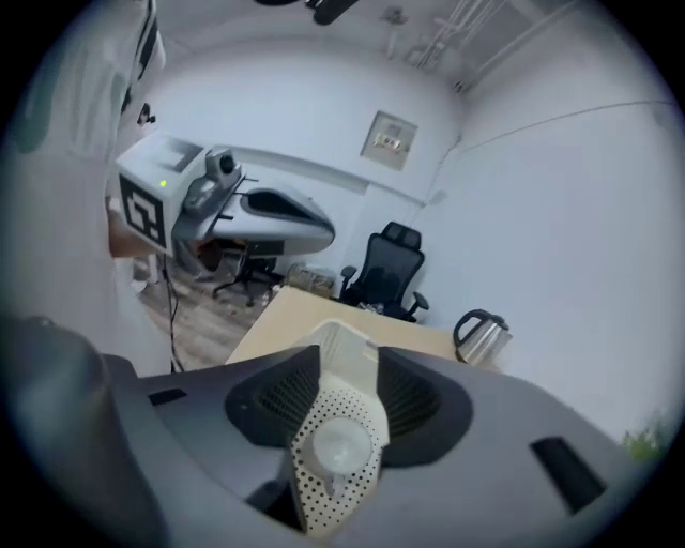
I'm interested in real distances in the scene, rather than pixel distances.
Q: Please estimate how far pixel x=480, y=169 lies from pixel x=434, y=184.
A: 553mm
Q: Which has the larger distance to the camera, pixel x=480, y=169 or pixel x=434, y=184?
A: pixel x=434, y=184
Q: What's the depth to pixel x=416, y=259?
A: 1343mm
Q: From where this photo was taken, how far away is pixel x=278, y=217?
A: 127mm
